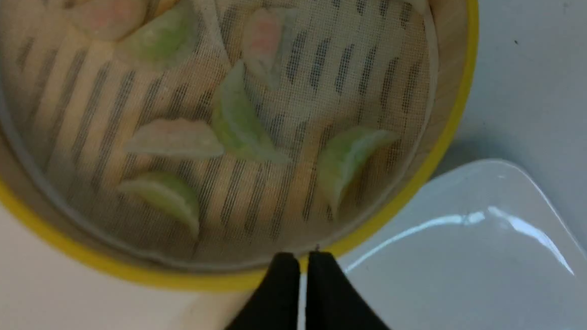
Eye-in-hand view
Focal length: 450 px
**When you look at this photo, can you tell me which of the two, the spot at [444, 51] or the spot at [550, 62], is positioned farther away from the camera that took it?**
spot at [550, 62]

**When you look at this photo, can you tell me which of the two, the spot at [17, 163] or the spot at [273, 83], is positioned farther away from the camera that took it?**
spot at [273, 83]

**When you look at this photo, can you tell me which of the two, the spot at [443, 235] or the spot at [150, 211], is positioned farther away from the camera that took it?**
spot at [443, 235]

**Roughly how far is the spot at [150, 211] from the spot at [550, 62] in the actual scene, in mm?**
284

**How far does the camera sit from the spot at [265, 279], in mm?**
97

